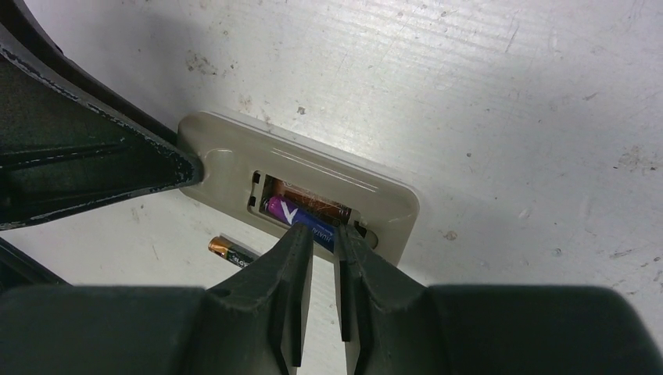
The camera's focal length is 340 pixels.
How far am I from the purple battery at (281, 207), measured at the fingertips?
2.7 cm

